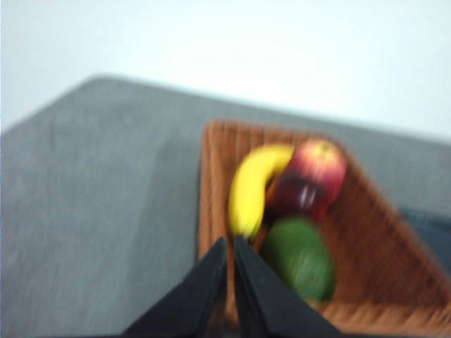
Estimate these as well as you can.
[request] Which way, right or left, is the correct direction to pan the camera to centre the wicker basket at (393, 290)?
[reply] Right.
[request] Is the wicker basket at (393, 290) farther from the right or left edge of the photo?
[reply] Left.
